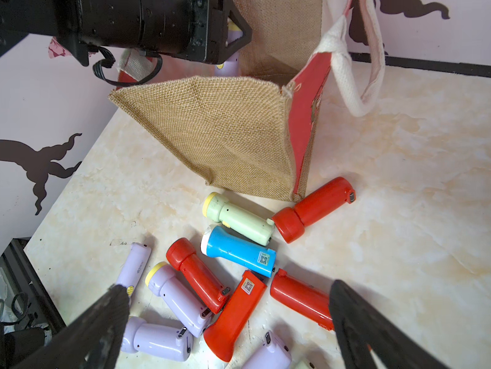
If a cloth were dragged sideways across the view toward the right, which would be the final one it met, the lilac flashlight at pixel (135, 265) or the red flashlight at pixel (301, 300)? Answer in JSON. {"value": "the red flashlight"}
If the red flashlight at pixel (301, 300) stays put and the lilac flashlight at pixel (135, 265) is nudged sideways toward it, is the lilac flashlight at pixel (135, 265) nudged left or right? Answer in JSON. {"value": "right"}
